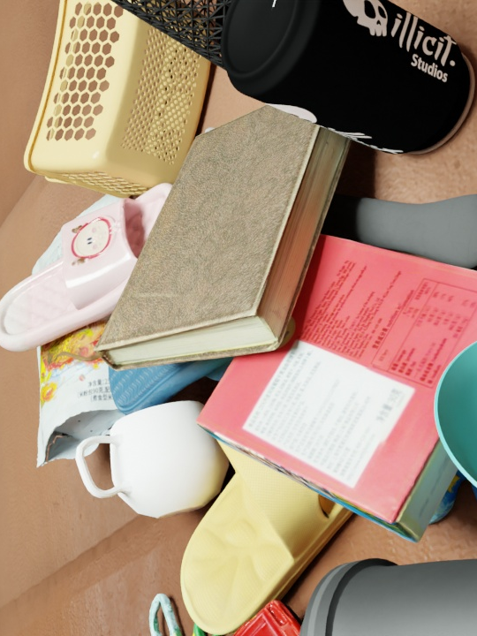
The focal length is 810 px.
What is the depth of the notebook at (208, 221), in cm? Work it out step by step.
Opposite edges: (268, 105), (145, 366)
True size ≈ 19.8 cm
Size in the image = √((268 - 145)² + (366 - 105)²) = 289 px
Depth = focal length · true size / size in the image = 810 · 19.8 / 289 = 55.5 cm
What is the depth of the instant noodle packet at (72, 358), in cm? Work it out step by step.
Opposite edges: (59, 233), (63, 458)
True size ≈ 21.5 cm
Size in the image = √((63 - 59)² + (458 - 233)²) = 225 px
Depth = focal length · true size / size in the image = 810 · 21.5 / 225 = 77.4 cm
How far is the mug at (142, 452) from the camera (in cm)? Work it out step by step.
Opposite edges: (74, 459), (228, 460)
True size ≈ 11.5 cm
Size in the image = √((228 - 74)² + (460 - 459)²) = 154 px
Depth = focal length · true size / size in the image = 810 · 11.5 / 154 = 60.5 cm
